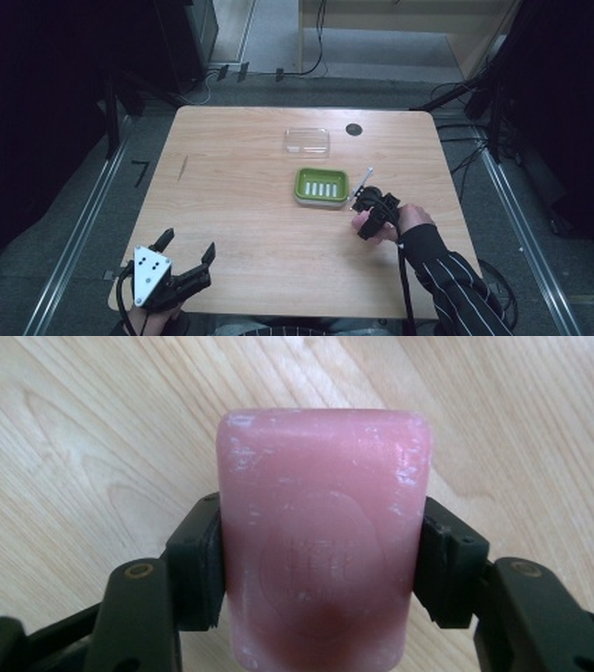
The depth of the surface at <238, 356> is 0.118 m.
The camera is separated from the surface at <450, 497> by 0.134 m.
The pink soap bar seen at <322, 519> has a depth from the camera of 0.073 m.
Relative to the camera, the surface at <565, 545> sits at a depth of 0.139 m.
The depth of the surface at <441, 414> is 0.124 m.
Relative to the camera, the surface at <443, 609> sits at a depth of 0.076 m.
